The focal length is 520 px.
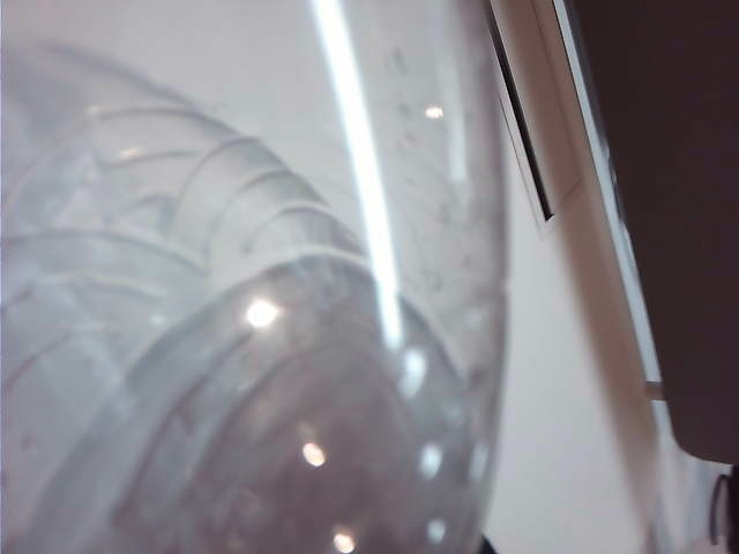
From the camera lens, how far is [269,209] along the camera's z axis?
0.261 meters

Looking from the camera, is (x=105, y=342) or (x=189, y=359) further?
(x=189, y=359)

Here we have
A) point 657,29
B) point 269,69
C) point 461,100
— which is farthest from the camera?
point 657,29

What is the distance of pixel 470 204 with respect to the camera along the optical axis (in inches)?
15.40

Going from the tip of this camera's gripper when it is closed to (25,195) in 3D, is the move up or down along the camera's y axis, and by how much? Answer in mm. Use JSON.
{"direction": "up", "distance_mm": 66}

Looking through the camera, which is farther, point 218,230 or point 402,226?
point 402,226

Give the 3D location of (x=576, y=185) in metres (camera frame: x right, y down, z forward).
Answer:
(0.201, -0.091, 0.529)

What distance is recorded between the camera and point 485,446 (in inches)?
15.52

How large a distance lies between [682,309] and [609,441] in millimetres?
167

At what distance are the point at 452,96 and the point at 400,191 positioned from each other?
0.096 metres

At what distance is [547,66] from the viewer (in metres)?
0.488

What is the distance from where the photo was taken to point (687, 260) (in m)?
0.552

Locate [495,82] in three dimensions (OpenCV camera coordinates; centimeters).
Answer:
(9.6, -15.4, 42.0)

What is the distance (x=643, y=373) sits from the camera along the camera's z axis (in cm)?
66.6

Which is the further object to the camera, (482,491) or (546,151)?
(546,151)

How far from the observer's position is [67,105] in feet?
0.651

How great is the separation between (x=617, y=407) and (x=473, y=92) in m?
0.403

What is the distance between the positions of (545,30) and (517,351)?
296 millimetres

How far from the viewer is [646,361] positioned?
0.668 meters

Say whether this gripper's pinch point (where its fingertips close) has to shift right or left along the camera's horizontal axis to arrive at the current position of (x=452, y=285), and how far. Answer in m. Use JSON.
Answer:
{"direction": "right", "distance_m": 0.063}

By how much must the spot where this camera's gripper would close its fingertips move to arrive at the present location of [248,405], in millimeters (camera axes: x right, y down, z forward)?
(-49, 23, 146)

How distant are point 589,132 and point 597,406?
0.289 metres

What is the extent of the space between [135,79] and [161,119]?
0.058 ft

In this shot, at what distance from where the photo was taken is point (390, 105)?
33.1cm

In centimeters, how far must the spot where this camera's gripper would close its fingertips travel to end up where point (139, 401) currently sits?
14.3

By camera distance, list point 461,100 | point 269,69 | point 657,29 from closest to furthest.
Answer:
point 269,69
point 461,100
point 657,29

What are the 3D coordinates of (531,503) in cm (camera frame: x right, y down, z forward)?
(13.1, 19.3, 44.6)
